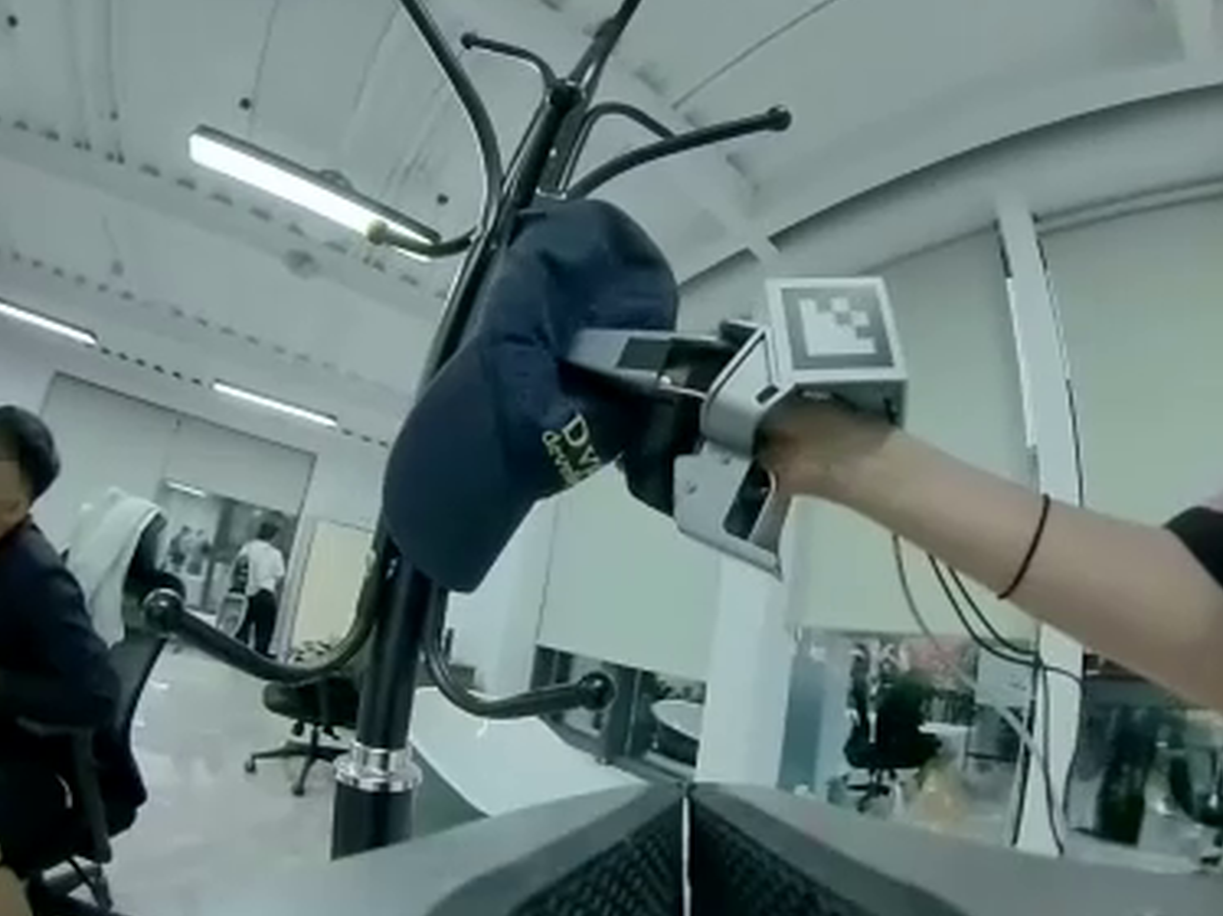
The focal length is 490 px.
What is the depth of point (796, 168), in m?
1.76
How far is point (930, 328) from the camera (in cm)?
158.7
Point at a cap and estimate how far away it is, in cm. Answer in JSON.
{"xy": [501, 430], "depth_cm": 25.7}
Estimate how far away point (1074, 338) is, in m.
1.26
